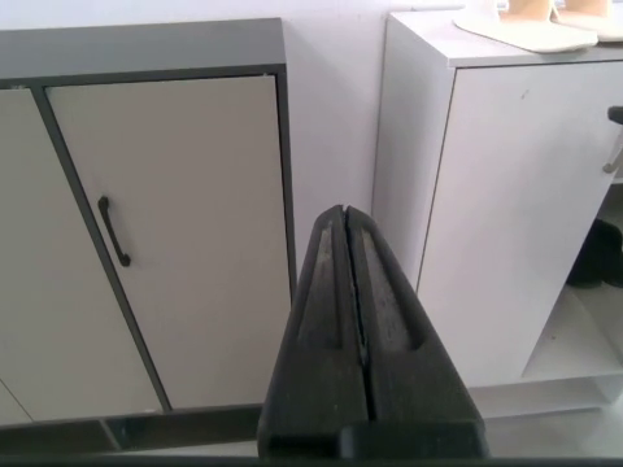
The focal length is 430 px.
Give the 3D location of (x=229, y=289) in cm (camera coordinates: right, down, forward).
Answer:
(-11.1, 7.6, 56.9)

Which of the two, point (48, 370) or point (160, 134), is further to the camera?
point (48, 370)

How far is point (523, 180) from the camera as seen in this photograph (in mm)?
501

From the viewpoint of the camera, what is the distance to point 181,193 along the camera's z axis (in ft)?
1.568

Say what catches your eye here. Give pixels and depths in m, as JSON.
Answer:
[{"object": "dark cabinet", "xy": [183, 222], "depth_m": 0.501}]

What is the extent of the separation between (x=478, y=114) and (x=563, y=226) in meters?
0.215

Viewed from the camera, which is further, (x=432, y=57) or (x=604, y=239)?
(x=604, y=239)

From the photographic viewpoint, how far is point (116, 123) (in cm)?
42.4

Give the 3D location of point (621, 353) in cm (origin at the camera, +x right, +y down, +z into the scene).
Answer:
(57.1, 22.2, 77.4)

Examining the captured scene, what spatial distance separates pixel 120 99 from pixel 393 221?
1.360 feet

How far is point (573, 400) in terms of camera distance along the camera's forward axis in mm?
823

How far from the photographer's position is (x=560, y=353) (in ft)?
2.617

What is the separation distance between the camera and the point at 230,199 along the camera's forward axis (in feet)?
1.603

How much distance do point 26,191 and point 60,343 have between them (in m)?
0.253

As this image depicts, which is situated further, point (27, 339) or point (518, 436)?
point (518, 436)

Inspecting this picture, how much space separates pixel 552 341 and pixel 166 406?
728 mm

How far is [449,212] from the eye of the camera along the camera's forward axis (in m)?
0.521

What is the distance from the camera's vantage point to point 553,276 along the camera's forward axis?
1.970ft
